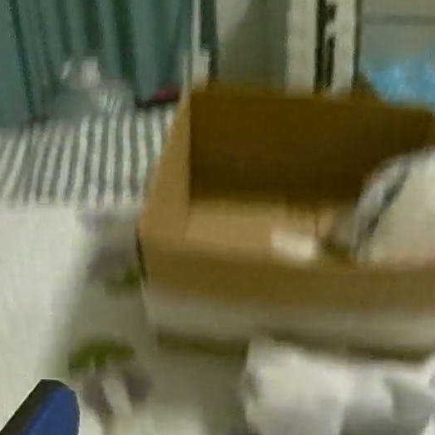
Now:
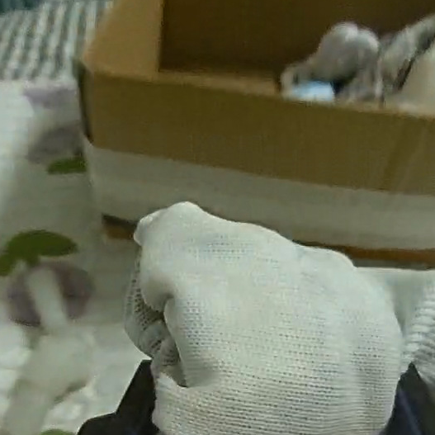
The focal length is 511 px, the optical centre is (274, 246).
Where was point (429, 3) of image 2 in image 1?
[406, 140]
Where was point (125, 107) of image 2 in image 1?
[171, 265]
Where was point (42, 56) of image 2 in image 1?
[87, 175]
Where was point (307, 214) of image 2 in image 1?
[306, 330]
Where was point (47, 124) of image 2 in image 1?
[100, 245]
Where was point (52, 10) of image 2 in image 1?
[90, 128]
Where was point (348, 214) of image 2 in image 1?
[337, 329]
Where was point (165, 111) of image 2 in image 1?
[200, 269]
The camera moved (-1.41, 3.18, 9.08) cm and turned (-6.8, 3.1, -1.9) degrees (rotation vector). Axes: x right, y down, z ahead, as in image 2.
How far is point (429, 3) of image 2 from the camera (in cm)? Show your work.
In image 1: (406, 140)
Lens distortion: too large to triangulate
Estimated depth ≈ 33.6 cm
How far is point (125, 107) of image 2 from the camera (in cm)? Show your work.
In image 1: (171, 265)
Lens distortion: too large to triangulate
Estimated depth ≈ 19.9 cm
